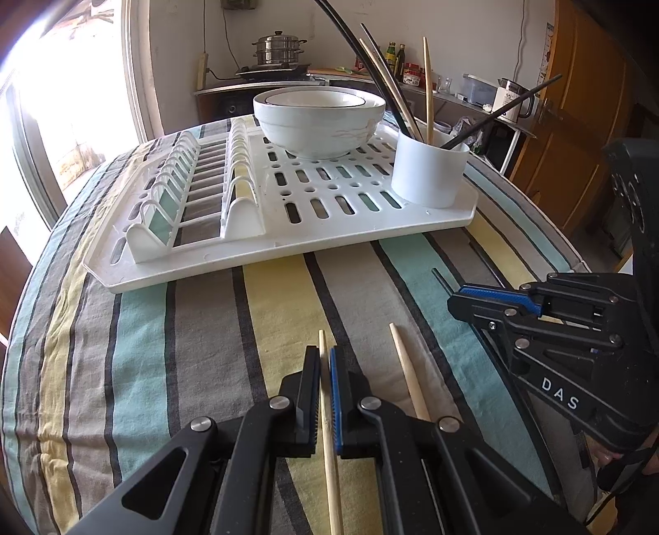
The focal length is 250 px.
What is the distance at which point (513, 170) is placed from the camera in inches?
41.94

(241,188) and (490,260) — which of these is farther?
(490,260)

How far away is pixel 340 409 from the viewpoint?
8.0 cm

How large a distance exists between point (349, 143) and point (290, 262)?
0.516 ft

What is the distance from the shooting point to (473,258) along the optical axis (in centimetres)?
19.3

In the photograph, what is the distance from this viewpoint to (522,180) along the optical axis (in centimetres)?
108.5

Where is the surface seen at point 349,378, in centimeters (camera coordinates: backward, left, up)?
(-9.6, -0.9, -3.6)

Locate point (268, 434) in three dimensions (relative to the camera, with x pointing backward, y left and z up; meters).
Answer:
(-0.065, 0.017, -0.044)

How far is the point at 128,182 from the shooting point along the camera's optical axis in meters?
0.233

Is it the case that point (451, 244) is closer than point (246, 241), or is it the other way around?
point (246, 241)

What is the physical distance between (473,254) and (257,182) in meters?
0.214

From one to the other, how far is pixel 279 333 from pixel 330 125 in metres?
0.197

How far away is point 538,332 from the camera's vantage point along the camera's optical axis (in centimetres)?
8.6

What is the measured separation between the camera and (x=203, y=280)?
162 millimetres

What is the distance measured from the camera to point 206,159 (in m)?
0.271

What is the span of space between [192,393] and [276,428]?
7.4 centimetres

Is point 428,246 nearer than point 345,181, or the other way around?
point 428,246

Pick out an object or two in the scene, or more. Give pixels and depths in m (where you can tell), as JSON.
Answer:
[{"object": "rack", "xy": [255, 247], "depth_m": 0.170}, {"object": "wooden chopstick", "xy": [328, 416]}]
